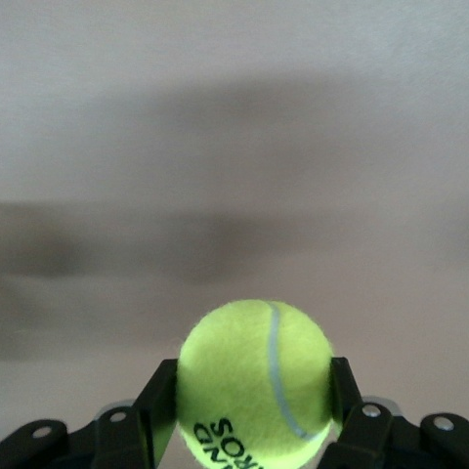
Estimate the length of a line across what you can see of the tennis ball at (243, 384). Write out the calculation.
Physical size ≈ 5.5 cm
Endpoints: (177, 384), (329, 384)
Size in pixels = 329 − 177 = 152 px
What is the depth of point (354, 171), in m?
0.304
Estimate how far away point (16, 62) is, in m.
0.300
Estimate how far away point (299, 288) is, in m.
0.357
